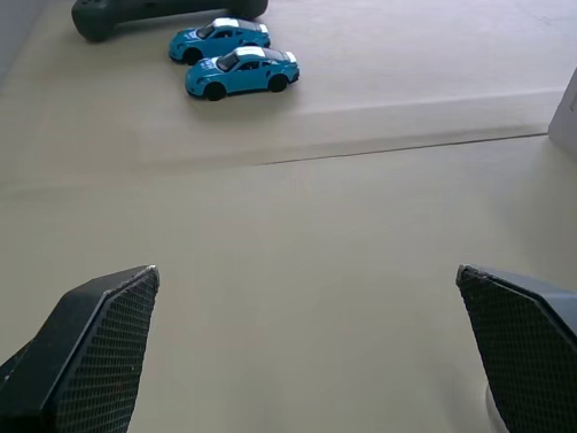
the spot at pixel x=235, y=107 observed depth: 37.8 centimetres.
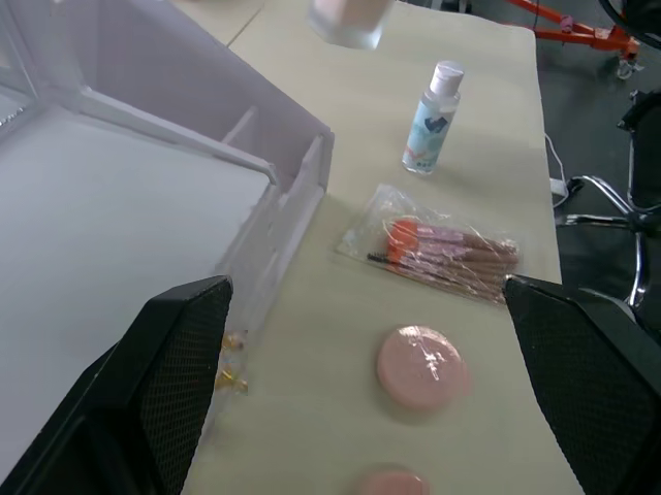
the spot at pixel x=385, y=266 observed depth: 31.4 centimetres.
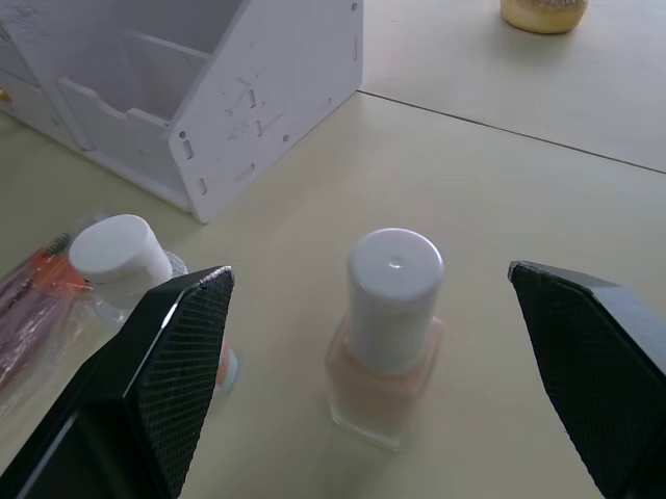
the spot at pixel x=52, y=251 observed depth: 23.9 centimetres.
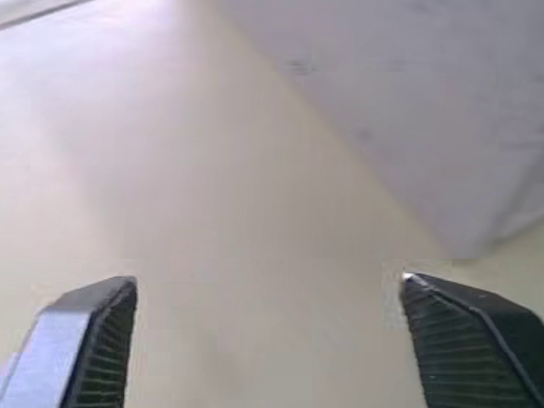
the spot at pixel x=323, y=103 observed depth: 20.3 centimetres.
